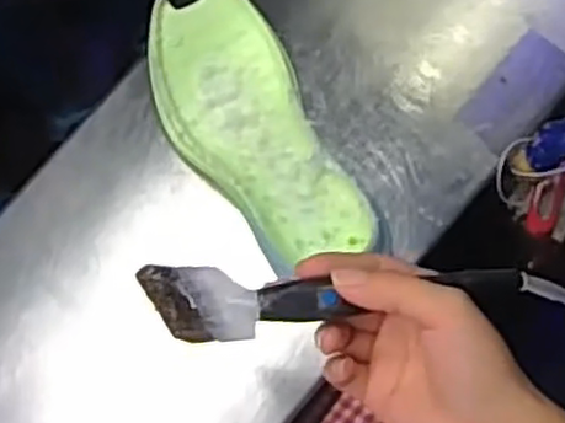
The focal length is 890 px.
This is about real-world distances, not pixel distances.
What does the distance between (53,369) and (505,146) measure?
0.338 m

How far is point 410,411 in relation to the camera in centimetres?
40.8

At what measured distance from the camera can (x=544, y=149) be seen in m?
0.555

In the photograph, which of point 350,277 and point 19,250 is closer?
point 350,277

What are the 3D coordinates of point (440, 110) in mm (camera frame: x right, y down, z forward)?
(108, -68, 616)

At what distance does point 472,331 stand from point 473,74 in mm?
285

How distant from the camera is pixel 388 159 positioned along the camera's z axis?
609 millimetres

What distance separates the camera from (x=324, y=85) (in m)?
0.623

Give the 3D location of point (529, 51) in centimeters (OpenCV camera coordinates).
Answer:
(17.0, -10.8, 61.9)

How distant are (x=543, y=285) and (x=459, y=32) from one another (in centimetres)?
27.0

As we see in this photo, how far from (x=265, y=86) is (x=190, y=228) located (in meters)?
0.107

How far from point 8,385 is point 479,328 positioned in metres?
0.340

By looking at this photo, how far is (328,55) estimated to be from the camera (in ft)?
2.072

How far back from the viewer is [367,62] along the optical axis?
628 mm

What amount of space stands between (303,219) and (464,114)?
0.137m

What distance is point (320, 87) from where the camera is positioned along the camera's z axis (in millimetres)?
623

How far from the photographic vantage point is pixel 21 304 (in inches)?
23.65

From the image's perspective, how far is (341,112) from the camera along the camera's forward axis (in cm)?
61.8

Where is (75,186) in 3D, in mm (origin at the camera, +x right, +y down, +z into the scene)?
(-139, -16, 614)
